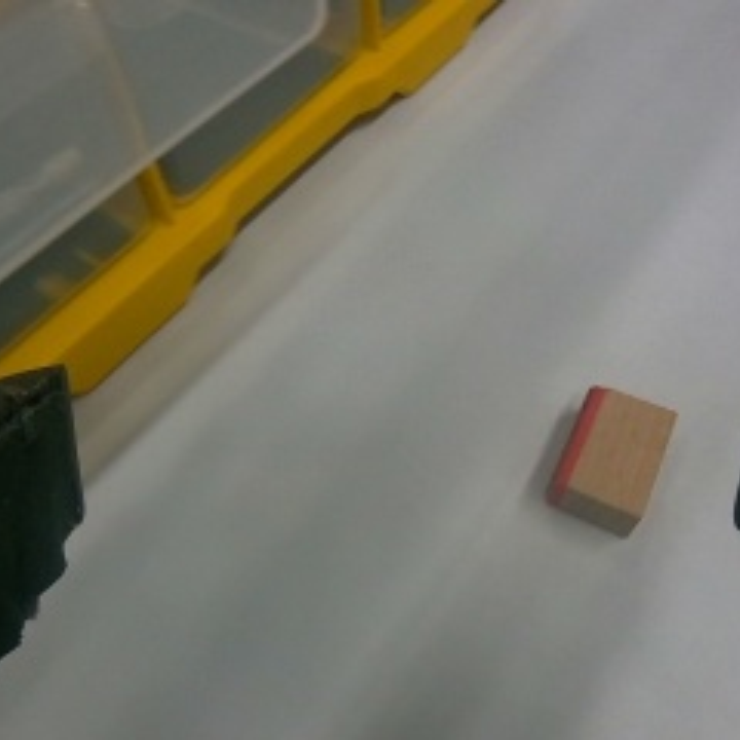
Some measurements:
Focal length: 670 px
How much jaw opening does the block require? Roughly 0.024 m.
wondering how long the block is Somewhere around 0.038 m.
